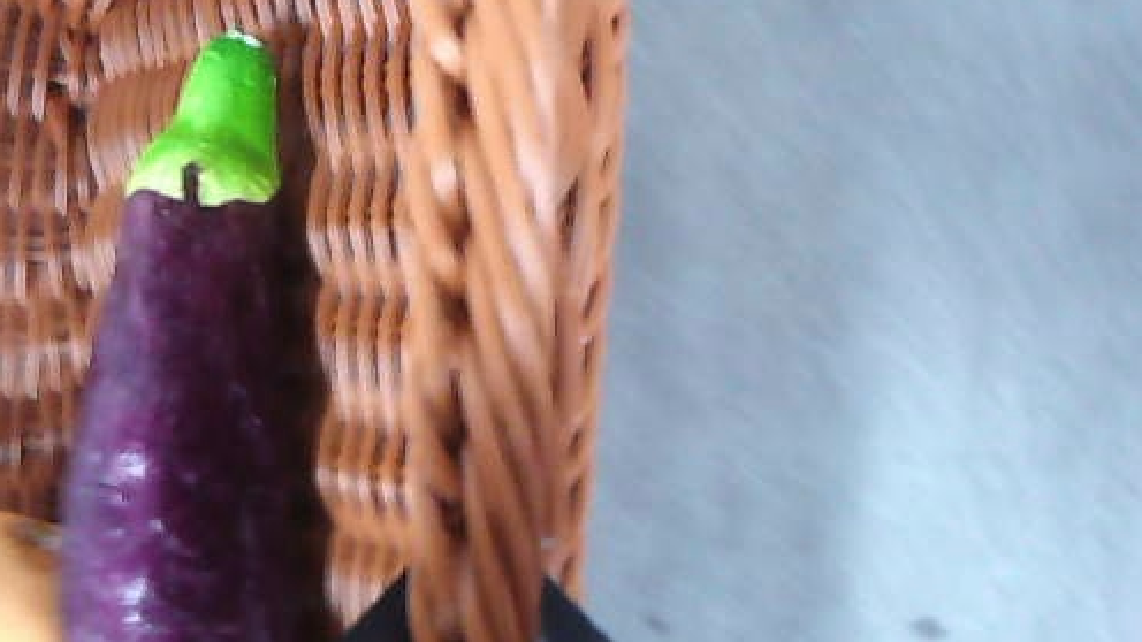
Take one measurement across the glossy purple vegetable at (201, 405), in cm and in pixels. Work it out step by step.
True size ≈ 3.4 cm
Edges: (80, 409), (285, 403)
Size in pixels = √((285 - 80)² + (409 - 403)²) = 205 px
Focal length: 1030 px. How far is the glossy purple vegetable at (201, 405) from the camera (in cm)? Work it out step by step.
Distance = focal length × true size / size in pixels = 1030 × 3.4 / 205 = 17.1 cm
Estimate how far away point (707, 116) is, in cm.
22.5
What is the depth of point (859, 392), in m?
0.217
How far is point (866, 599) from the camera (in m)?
0.217
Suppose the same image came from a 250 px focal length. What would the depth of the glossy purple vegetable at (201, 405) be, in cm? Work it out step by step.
Distance = focal length × true size / size in pixels = 250 × 3.4 / 205 = 4.1 cm
